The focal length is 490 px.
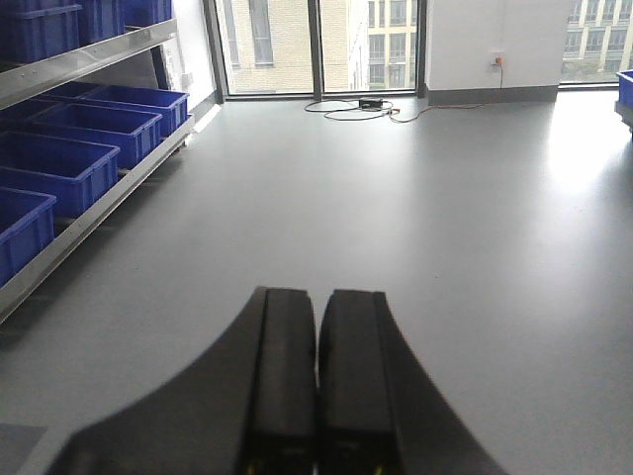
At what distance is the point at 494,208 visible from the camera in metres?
2.031

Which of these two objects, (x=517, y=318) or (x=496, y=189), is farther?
(x=496, y=189)

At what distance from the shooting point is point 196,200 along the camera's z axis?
7.727 feet

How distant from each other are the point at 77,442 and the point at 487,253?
6.052 ft

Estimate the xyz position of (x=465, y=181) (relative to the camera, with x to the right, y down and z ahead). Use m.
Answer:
(0.751, -0.163, 2.280)

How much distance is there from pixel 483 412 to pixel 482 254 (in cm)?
68.9

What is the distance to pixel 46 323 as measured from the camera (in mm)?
1619

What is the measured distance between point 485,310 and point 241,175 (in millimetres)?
1498

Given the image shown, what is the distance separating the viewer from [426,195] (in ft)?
7.184

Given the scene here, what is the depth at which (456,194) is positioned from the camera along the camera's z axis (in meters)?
2.169

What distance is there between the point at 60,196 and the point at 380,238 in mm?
1518

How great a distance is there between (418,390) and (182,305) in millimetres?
1623

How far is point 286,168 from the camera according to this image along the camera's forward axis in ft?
8.546

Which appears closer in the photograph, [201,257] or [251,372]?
[251,372]

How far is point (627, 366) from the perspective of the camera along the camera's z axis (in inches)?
40.64

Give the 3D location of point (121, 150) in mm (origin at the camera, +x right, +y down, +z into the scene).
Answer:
(-982, -352, 2622)

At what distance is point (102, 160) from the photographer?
2467mm

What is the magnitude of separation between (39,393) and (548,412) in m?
1.336

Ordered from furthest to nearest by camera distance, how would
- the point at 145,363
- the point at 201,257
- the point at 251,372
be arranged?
the point at 201,257, the point at 145,363, the point at 251,372

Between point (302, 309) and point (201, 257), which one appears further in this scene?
point (201, 257)

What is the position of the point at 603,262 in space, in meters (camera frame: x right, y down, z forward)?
(1.126, 0.174, 1.844)

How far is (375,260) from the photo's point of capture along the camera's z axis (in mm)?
1769

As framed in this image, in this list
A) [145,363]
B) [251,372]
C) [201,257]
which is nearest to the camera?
[251,372]
